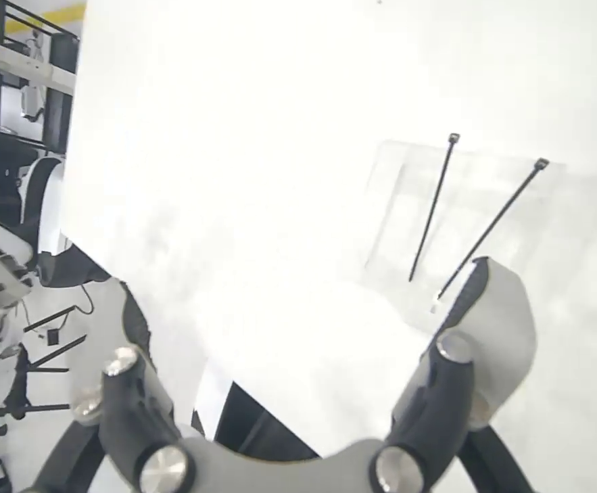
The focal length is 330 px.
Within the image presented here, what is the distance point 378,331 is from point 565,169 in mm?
145

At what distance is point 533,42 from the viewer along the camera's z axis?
18.2 centimetres

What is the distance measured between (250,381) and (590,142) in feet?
1.005

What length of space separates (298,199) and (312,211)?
0.064 ft

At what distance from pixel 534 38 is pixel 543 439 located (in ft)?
0.739

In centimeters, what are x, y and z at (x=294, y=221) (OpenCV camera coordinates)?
(-0.2, -2.0, 27.7)

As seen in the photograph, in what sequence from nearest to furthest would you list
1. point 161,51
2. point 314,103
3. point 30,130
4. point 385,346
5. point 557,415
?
point 557,415
point 385,346
point 314,103
point 161,51
point 30,130

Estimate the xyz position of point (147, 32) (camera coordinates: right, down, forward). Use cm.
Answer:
(-19.9, -28.1, 42.1)

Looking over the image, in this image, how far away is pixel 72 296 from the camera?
230.9 cm

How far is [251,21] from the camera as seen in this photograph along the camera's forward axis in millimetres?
314

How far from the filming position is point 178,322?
0.371m

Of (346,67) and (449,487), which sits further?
(346,67)

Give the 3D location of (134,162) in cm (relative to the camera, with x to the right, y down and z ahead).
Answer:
(-22.9, -11.6, 43.5)

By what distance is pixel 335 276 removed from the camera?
0.820 ft

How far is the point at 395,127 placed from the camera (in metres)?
0.227

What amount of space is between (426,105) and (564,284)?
137 millimetres

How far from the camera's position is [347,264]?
9.59 inches

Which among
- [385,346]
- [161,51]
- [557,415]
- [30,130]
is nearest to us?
[557,415]

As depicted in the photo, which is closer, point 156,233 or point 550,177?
point 550,177

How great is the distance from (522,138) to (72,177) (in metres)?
0.663

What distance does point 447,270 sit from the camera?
20.1 centimetres

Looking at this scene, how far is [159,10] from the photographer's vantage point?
0.404m

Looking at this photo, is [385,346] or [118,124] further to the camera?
[118,124]
